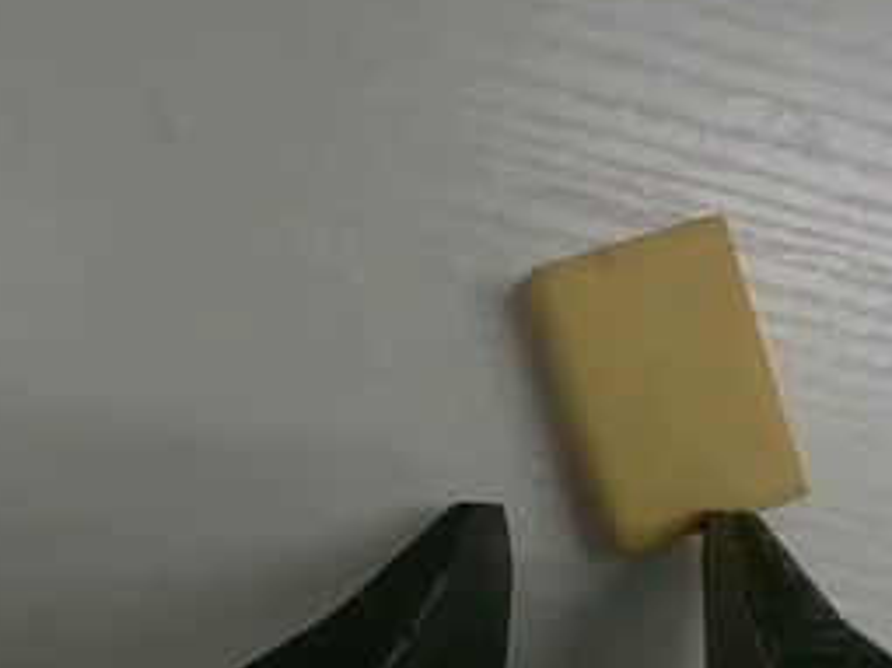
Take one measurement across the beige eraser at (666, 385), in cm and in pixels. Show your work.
Actual span: about 2.3 cm
Opposite edges: (564, 417), (768, 354)
Apparent span = sqrt((768 - 564)^2 + (417 - 354)^2) = 214 px
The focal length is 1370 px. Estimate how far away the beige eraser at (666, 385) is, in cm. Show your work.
Distance from the camera = focal length * actual span / apparent span = 1370 * 2.3 / 214 = 14.7 cm
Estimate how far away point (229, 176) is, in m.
0.15
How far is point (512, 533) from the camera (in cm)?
15.4
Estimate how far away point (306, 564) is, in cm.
15.0
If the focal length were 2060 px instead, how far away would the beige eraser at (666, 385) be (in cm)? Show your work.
Distance from the camera = focal length * actual span / apparent span = 2060 * 2.3 / 214 = 22.1 cm
